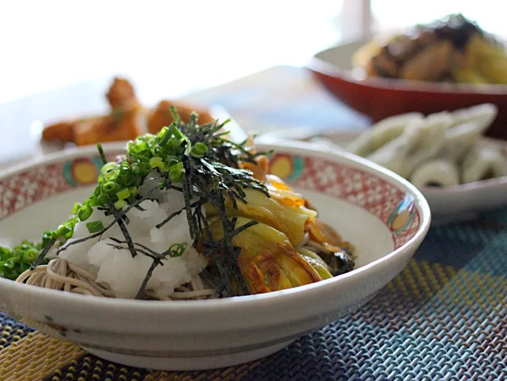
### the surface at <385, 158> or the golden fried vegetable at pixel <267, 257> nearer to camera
the golden fried vegetable at pixel <267, 257>

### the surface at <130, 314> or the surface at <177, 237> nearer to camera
the surface at <130, 314>

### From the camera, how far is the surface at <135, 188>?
383 mm

